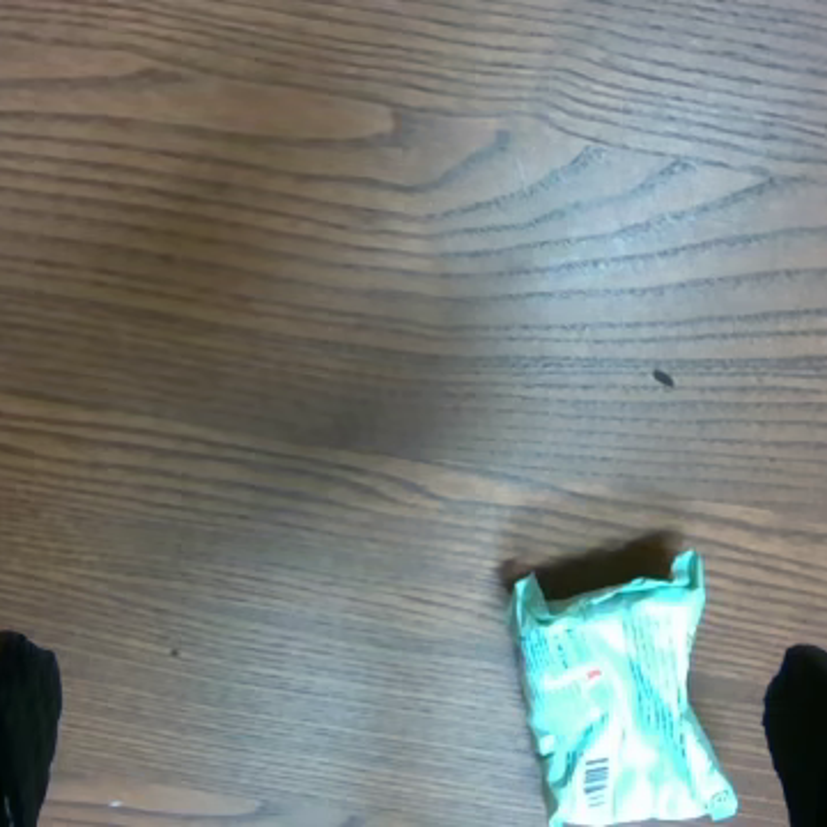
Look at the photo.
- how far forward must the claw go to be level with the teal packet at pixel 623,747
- 127 millimetres along the approach axis.
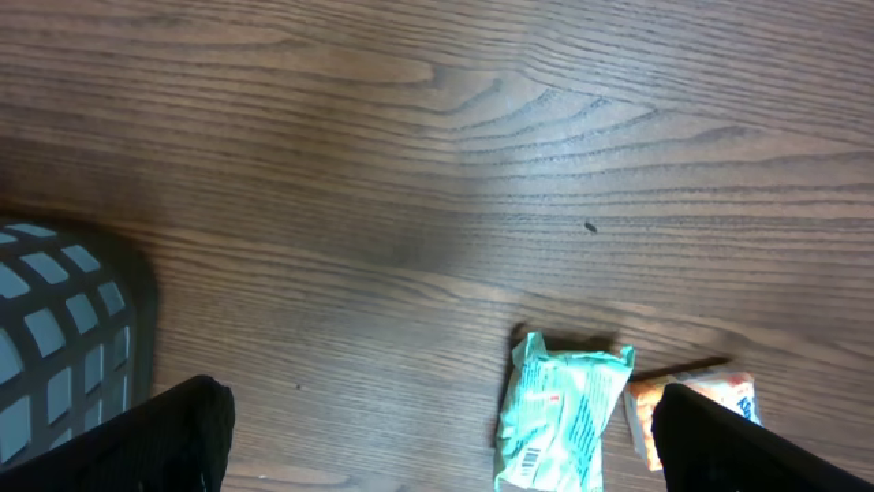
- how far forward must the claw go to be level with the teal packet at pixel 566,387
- 134 millimetres along the approach axis.
